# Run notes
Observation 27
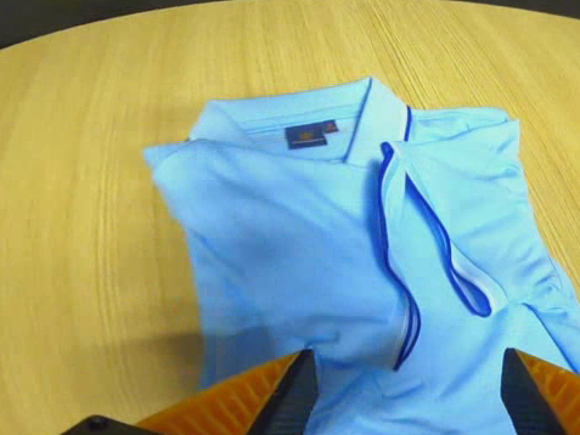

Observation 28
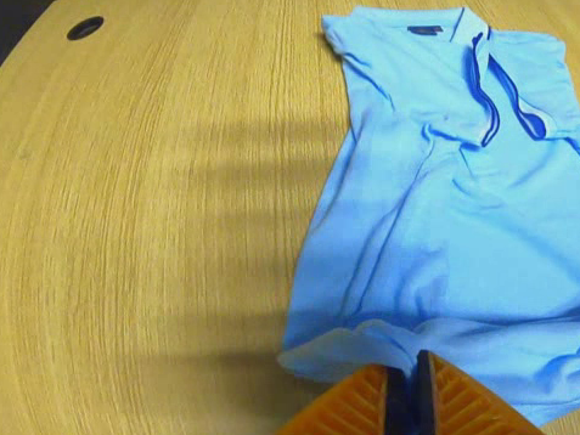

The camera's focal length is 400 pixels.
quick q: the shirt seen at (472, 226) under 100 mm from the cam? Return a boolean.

false

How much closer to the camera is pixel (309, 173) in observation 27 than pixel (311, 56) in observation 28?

98 mm

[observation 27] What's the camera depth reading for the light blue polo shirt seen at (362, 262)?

roughly 252 mm

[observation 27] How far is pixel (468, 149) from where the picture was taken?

roughly 268 mm

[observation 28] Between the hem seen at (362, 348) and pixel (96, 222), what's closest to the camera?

the hem seen at (362, 348)

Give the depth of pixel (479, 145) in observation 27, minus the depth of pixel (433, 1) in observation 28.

-159 mm

